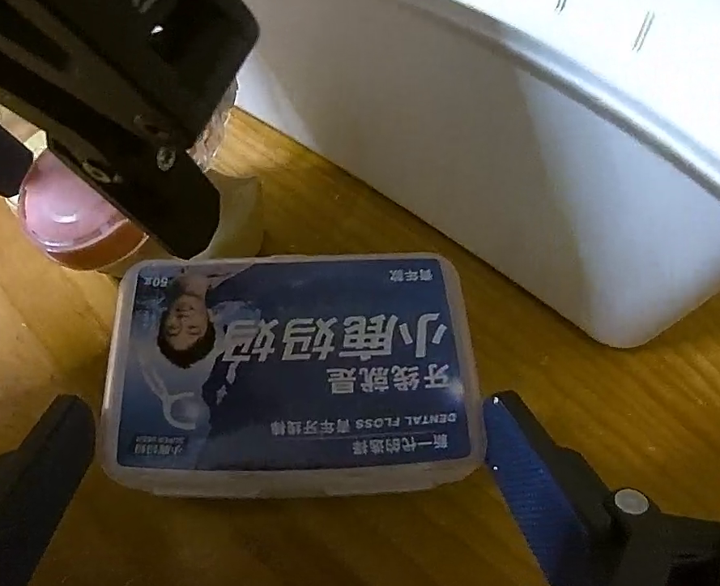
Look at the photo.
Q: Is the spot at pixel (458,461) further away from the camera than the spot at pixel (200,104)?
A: Yep.
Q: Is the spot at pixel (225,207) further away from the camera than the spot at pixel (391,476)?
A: Yep.
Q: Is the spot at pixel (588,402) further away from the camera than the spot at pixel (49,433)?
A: Yep.
